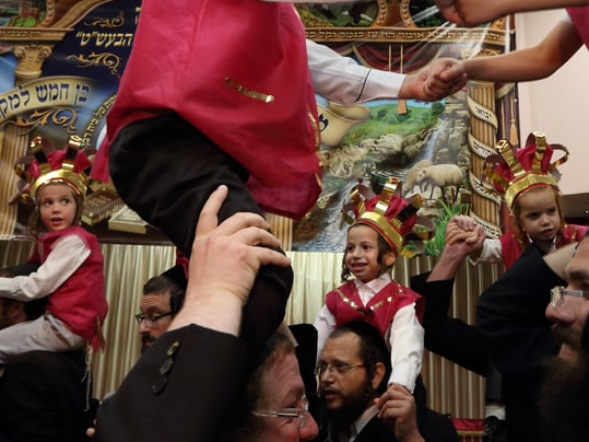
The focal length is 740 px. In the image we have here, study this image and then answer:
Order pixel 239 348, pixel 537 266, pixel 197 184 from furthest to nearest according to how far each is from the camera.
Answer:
pixel 537 266 → pixel 197 184 → pixel 239 348

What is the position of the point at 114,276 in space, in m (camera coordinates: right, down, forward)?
(-1.86, 0.55, 7.86)

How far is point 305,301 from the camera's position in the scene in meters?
7.50

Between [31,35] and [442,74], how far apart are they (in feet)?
18.4

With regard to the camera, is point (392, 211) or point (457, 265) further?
point (392, 211)

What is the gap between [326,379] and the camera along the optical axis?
2.96 meters

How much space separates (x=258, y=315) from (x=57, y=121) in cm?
540

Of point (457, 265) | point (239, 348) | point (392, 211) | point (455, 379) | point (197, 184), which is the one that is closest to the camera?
point (239, 348)

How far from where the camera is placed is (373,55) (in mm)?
6206

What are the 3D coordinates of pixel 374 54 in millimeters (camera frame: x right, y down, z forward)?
(686, -1432, 6205)

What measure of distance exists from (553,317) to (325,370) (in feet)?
5.21

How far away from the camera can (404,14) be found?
6.22 m

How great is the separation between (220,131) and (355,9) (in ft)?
1.85

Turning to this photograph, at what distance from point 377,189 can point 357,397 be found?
2.73 meters

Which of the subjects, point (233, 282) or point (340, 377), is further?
point (340, 377)

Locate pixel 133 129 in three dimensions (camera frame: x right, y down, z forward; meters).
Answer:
(-0.33, -0.19, 1.52)

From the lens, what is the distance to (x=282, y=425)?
1594mm

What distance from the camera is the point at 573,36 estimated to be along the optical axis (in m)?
1.74

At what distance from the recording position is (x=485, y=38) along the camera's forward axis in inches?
235

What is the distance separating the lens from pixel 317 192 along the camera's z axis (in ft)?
5.81

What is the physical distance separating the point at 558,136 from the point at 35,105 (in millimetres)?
4380

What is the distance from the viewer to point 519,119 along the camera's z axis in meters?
6.06

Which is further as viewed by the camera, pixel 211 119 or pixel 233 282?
pixel 211 119
